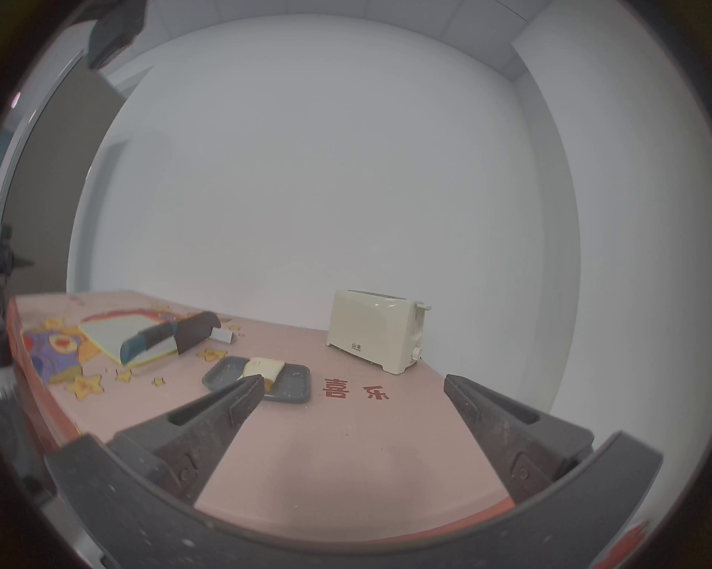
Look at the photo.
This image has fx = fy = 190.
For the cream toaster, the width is 15.5 cm.
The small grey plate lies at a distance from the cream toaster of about 21.8 cm.
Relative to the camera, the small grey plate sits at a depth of 26.8 cm.
